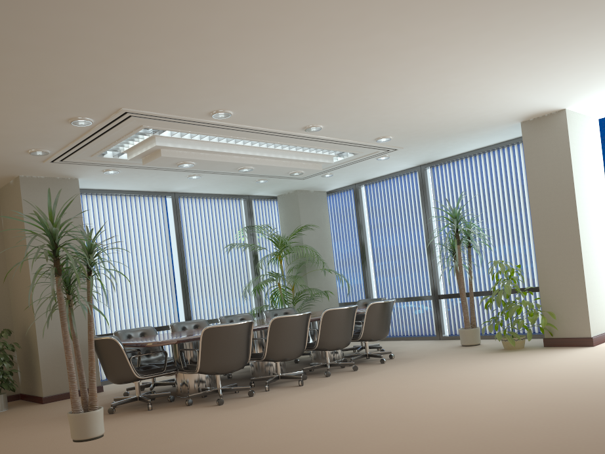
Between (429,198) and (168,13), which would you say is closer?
(168,13)

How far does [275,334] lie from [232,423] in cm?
164

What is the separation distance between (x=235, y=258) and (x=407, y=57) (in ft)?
21.2

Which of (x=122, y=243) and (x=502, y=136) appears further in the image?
(x=122, y=243)

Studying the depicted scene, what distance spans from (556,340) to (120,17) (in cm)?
645

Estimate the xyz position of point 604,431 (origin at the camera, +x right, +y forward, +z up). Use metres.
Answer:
(1.94, 3.60, -1.31)

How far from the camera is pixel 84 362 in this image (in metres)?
7.90

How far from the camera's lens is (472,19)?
4640 mm

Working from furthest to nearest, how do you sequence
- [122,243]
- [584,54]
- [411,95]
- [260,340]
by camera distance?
1. [122,243]
2. [260,340]
3. [411,95]
4. [584,54]

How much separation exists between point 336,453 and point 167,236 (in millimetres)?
6886

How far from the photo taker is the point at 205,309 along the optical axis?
33.6 ft

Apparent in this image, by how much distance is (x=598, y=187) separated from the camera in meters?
7.99

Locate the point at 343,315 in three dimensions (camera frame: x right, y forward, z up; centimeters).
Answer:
(52, 720, -111)

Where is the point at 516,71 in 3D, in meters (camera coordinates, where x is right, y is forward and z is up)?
(2.12, 5.95, 1.53)

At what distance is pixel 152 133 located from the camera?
6656 mm

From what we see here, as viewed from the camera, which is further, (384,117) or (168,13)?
(384,117)

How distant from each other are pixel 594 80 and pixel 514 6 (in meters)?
2.58

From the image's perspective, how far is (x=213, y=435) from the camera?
462 centimetres

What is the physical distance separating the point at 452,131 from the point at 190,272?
16.4ft

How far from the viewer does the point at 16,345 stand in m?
7.52

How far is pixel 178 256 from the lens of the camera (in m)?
9.95

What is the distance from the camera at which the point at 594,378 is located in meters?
5.28

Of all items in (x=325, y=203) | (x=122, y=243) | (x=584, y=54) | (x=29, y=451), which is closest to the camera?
(x=29, y=451)
